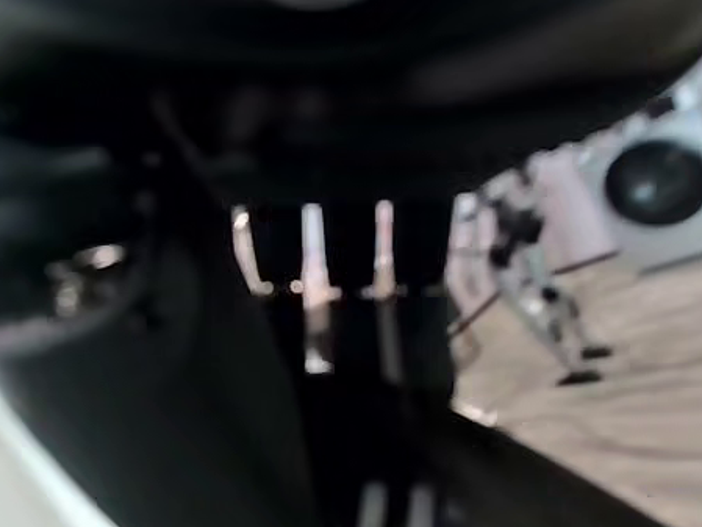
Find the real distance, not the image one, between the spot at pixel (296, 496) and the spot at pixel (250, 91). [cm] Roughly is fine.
around 6 centimeters
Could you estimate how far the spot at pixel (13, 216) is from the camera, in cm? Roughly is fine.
around 5 centimeters
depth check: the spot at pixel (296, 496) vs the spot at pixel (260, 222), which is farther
the spot at pixel (260, 222)
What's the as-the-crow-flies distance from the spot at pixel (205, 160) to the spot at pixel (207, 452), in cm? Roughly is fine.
around 4 centimeters
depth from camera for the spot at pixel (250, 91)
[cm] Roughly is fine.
around 6 centimeters
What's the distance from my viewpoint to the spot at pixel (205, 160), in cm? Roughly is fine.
around 6 centimeters
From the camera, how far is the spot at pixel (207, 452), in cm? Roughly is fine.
around 6 centimeters
